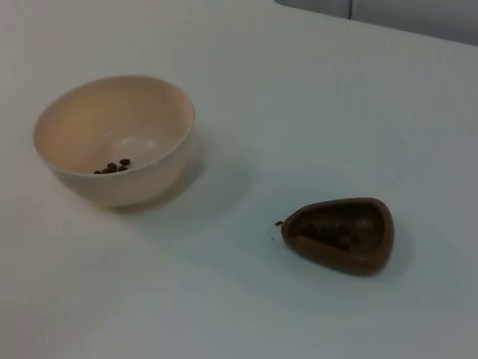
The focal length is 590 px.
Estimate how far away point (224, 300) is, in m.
0.481
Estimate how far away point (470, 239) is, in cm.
51.0
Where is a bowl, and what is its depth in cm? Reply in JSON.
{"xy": [137, 119], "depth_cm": 59.8}
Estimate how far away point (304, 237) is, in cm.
49.1
